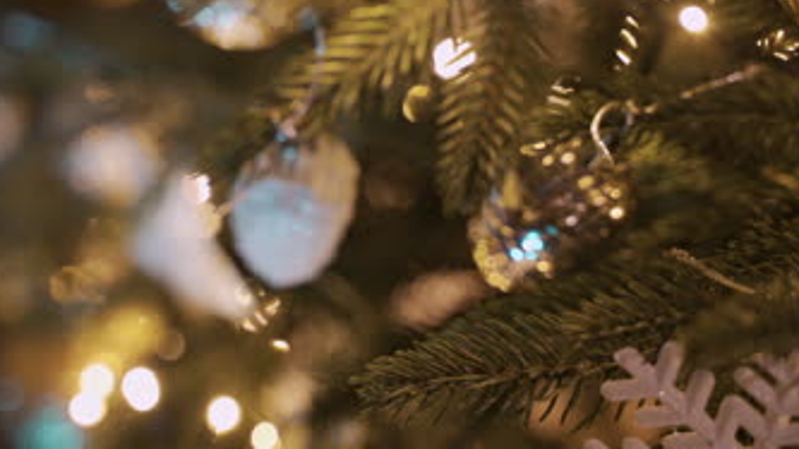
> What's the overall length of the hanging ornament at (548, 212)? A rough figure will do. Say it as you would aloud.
Six centimetres
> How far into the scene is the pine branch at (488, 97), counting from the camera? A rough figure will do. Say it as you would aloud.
Fifty centimetres
